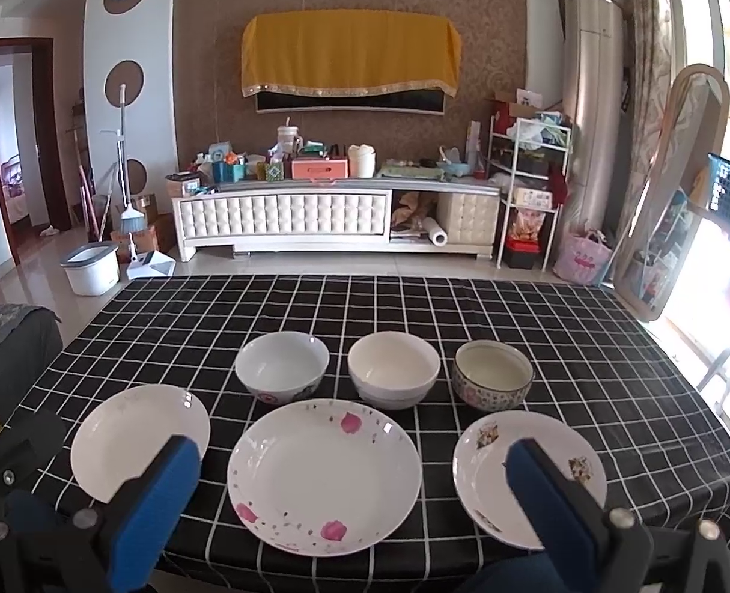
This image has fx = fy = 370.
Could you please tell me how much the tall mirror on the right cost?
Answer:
I can't tell from the photo.
Which one's further back, the pink-petalled plate located at x=315, y=465 or the black tablecloth located at x=560, y=316?
Answer:
the black tablecloth
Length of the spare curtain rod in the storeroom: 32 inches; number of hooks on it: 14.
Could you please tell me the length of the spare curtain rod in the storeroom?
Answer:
32 inches
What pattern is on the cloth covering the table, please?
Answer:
A grid of white lines
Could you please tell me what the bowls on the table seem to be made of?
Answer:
The bowls seem to be made of glazed ceramic.
